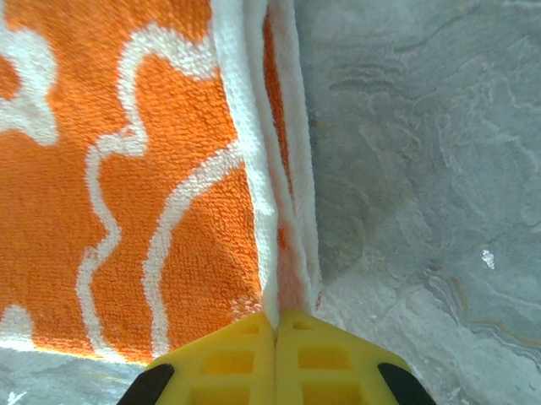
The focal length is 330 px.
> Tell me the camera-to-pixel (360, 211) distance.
103 mm
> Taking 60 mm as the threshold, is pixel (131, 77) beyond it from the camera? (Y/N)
Y
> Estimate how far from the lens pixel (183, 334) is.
103 mm
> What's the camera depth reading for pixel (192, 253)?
102 mm
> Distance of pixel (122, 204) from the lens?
107 mm
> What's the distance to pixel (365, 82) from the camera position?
91 mm
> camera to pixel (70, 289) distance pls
115 mm
